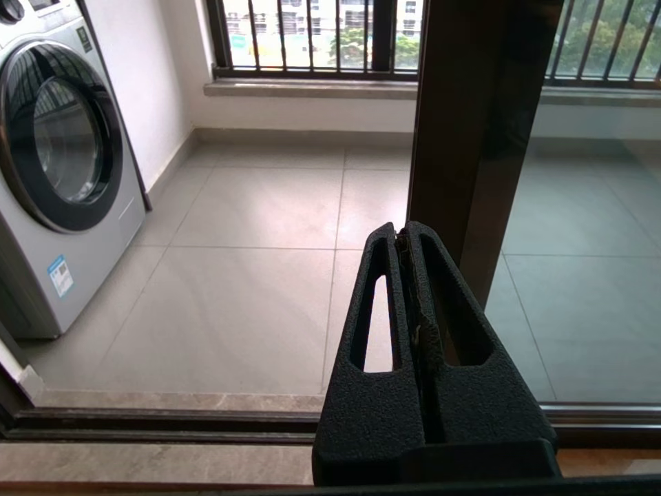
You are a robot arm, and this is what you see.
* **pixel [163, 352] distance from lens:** 119.1cm
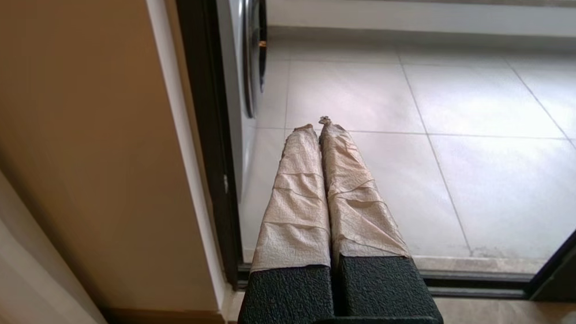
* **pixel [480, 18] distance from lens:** 193.1cm
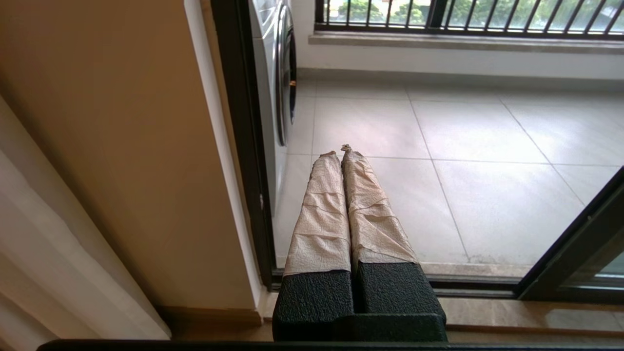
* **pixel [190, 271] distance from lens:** 75.5cm
